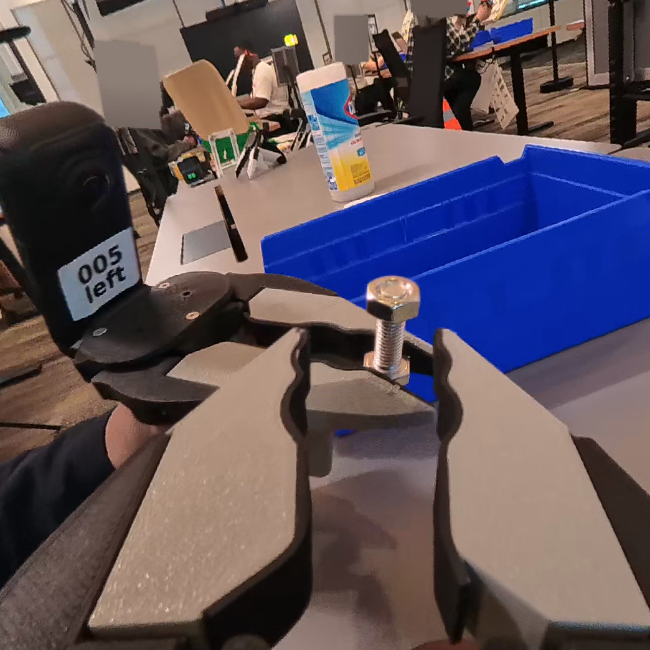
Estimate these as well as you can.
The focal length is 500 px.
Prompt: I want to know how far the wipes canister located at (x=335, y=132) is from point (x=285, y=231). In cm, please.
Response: About 48.9 cm.

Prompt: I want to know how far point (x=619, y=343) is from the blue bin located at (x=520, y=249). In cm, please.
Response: About 11.7 cm.

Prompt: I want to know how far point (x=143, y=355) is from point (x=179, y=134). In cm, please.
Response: About 282.9 cm.

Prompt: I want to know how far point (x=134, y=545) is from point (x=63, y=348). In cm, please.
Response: About 19.6 cm.

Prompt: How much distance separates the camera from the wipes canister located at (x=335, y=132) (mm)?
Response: About 913 mm.

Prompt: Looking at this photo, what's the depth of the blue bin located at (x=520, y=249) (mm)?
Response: About 306 mm.

